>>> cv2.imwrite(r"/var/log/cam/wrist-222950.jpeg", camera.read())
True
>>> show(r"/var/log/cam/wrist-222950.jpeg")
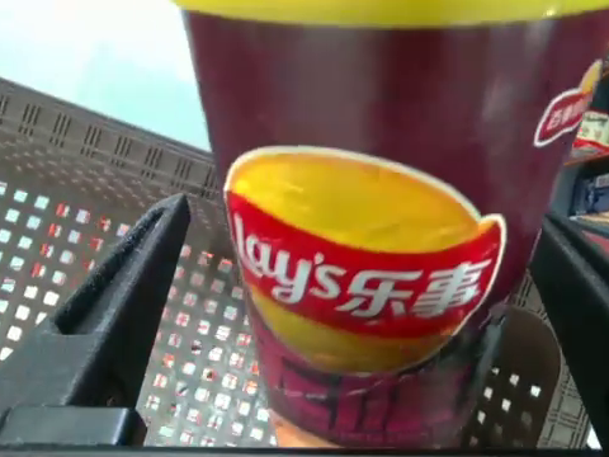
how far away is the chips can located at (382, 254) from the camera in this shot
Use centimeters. 6.2
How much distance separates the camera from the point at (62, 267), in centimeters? 21.9
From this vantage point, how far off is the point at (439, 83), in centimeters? 4.8
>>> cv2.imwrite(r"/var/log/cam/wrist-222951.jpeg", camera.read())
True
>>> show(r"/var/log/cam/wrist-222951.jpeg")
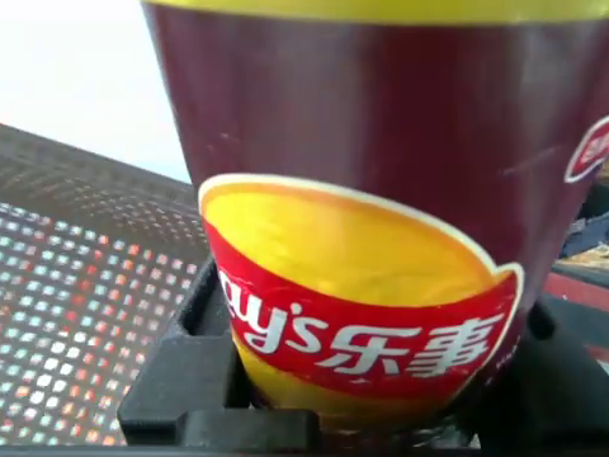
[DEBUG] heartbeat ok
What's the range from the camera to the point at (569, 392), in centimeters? 8.2
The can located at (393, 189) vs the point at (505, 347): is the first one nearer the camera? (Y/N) Y
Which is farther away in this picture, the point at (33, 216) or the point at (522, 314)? point at (33, 216)
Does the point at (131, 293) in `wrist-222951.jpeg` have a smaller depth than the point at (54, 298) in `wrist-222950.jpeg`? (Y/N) N
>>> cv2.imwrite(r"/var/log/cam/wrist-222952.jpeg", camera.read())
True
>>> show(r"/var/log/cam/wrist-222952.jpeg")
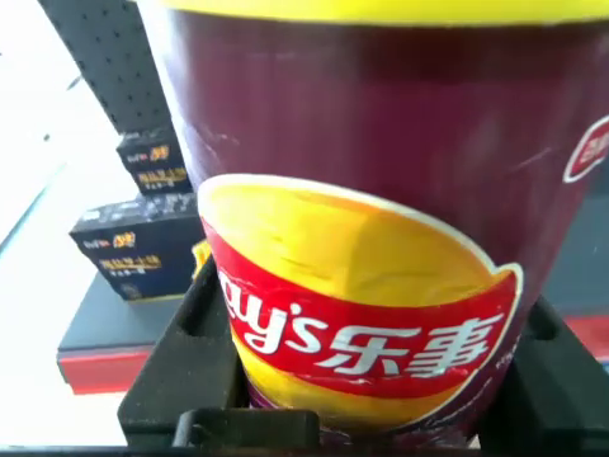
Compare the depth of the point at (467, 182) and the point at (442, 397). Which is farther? point at (442, 397)
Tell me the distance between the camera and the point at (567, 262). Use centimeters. 36.2
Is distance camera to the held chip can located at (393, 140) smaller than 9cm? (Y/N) Y
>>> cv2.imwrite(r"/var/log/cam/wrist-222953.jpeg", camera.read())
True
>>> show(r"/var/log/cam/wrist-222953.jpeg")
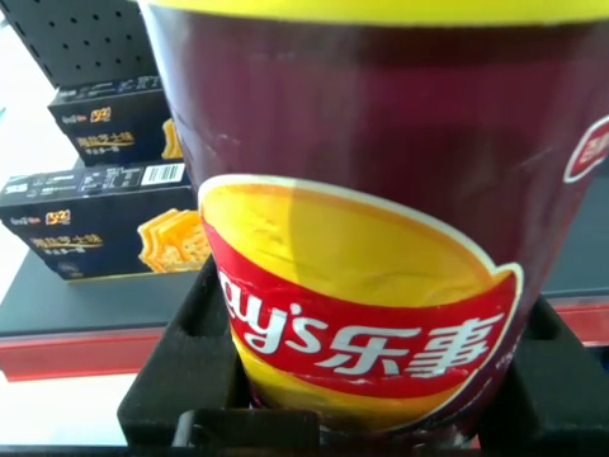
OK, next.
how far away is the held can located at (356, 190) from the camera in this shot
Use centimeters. 4.6
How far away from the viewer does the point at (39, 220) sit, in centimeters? 32.6
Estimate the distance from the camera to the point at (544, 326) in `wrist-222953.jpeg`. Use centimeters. 8.7
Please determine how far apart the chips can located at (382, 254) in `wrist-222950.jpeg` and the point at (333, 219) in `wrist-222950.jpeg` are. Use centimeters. 0.9
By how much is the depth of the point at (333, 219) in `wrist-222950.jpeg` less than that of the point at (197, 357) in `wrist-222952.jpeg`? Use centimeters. 2.1
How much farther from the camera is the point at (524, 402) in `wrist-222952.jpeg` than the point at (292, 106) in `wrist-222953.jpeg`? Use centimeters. 2.9
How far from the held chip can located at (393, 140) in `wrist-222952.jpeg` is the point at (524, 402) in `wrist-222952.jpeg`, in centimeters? 5.8
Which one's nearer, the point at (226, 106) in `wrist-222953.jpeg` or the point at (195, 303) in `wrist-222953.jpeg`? point at (226, 106) in `wrist-222953.jpeg`
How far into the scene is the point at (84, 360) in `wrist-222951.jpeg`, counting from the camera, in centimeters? 29.2
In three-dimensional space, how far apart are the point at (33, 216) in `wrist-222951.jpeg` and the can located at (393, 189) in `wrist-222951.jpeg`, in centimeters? 32.7
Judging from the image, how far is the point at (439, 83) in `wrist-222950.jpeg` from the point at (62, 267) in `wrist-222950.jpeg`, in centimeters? 22.5
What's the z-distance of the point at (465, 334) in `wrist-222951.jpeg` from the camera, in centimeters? 6.8
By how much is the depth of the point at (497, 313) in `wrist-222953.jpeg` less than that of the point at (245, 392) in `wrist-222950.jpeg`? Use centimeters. 16.4
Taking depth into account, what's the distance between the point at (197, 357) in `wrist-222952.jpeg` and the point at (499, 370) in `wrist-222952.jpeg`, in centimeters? 5.6
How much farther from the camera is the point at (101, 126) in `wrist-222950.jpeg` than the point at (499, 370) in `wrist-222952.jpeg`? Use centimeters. 7.8
